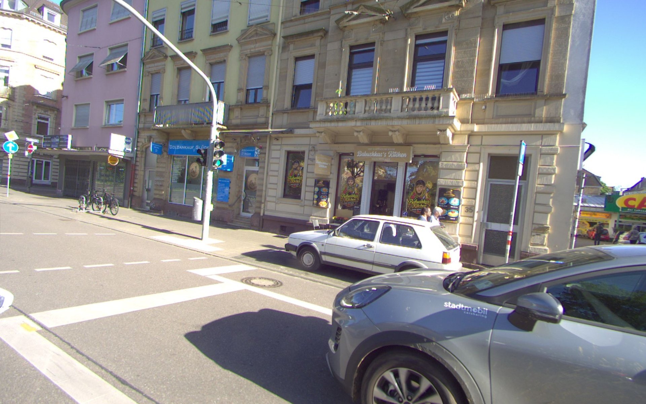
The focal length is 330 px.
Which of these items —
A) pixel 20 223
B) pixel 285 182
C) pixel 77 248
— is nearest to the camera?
pixel 77 248

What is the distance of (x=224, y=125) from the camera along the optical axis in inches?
588

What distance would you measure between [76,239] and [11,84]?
3489 centimetres

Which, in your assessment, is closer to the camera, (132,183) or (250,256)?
(250,256)

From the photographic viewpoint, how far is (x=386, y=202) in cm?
1632

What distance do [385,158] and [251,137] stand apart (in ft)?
20.5

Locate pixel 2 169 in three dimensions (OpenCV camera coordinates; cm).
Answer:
(-3094, -384, 3186)

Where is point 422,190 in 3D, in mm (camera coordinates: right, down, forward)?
(3199, -653, 10859)

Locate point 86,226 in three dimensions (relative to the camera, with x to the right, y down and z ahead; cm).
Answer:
(-795, 50, 1110)

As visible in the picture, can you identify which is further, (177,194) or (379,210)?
(177,194)

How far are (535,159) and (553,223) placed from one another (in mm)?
1729

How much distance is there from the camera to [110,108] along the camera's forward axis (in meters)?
20.9

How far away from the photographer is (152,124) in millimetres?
17569

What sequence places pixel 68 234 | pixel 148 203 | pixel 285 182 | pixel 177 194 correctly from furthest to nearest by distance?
pixel 148 203
pixel 177 194
pixel 285 182
pixel 68 234

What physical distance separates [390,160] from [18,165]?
38.5m

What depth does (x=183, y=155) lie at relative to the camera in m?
16.5

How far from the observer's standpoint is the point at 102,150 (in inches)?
811

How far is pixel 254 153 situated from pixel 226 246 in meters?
5.84

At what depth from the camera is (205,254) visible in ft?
28.8

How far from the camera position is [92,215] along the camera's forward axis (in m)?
13.9

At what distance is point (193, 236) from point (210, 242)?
1.31 metres

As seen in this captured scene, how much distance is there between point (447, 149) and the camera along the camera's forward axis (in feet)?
33.1

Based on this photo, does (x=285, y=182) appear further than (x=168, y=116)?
No
